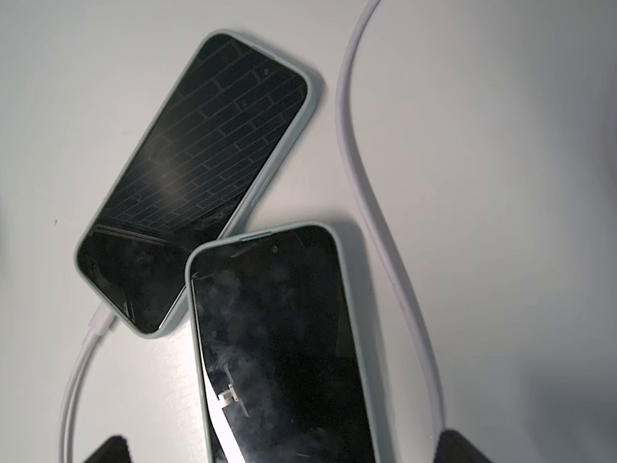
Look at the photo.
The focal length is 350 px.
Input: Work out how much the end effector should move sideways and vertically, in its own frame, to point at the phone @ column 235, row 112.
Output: 2.1 centimeters left, 6.3 centimeters up.
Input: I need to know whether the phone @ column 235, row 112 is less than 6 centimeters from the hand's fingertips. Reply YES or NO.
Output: NO.
